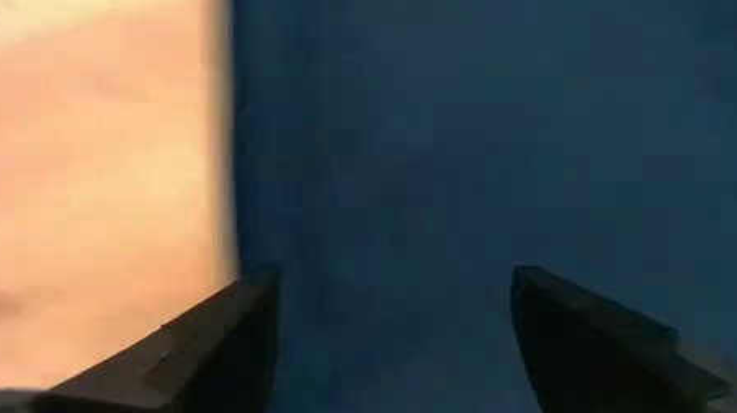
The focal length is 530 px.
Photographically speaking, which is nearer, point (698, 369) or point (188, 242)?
point (698, 369)

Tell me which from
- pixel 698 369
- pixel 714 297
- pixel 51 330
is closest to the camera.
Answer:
pixel 698 369

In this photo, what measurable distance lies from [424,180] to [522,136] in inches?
1.19

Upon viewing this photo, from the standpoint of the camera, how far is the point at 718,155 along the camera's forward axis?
0.16 m

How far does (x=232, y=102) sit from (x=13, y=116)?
5.3cm

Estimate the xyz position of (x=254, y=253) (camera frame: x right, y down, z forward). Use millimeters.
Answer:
(-29, 12, 134)

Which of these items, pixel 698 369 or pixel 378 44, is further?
pixel 378 44

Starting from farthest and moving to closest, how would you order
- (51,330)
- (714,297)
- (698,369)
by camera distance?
(714,297)
(51,330)
(698,369)

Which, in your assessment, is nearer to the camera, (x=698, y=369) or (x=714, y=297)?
(x=698, y=369)

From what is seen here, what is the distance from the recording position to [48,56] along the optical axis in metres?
0.12

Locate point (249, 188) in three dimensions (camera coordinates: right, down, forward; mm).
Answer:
(-31, -5, 134)

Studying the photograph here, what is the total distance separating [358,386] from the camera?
140 millimetres

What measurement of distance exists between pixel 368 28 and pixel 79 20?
73 mm

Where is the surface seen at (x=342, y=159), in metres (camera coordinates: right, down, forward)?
(-0.007, -0.012, 0.138)

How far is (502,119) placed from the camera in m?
0.15

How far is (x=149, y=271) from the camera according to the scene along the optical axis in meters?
0.13

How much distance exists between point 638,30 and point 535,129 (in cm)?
4.2

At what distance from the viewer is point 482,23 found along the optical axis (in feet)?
0.47

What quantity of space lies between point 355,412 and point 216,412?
0.08 meters

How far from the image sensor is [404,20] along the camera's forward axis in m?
0.14

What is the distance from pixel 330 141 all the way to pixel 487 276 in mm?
59

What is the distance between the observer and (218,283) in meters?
0.13

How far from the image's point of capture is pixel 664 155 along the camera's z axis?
0.15 metres
